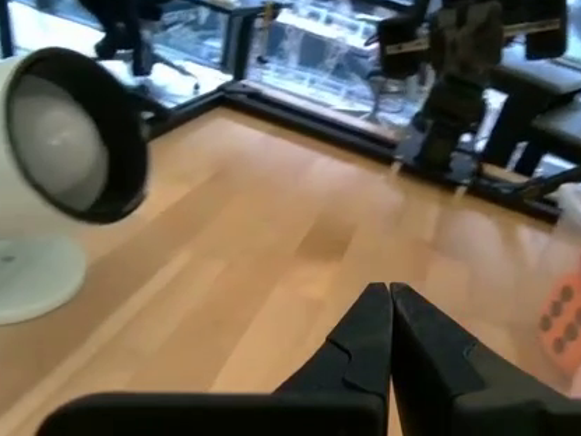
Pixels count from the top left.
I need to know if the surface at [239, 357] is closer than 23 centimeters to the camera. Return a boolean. false
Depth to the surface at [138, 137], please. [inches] 13.9
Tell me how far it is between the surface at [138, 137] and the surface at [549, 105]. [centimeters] 120.0
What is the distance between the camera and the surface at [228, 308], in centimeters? 42.0
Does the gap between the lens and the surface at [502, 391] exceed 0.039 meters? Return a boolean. true
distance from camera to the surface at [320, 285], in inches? 18.5
